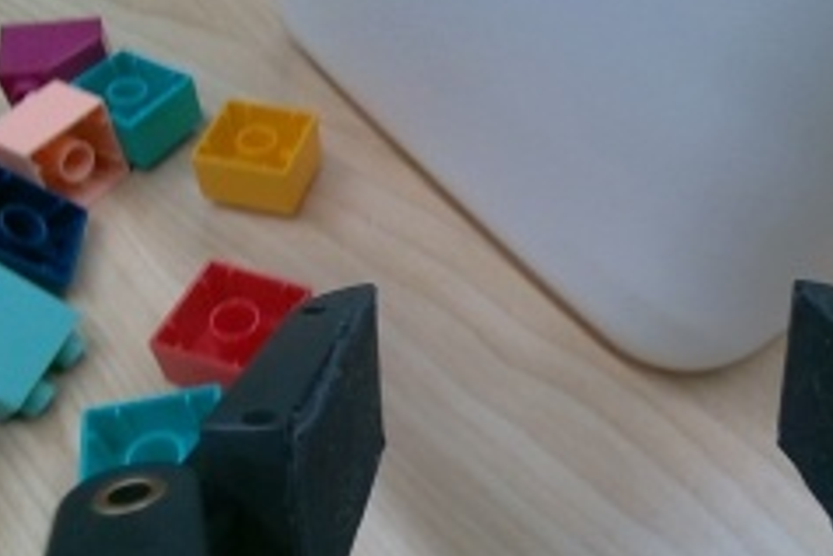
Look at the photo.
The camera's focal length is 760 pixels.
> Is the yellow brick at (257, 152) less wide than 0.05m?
yes
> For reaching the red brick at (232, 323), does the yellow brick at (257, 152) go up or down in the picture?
down
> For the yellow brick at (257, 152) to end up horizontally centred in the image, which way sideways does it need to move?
right
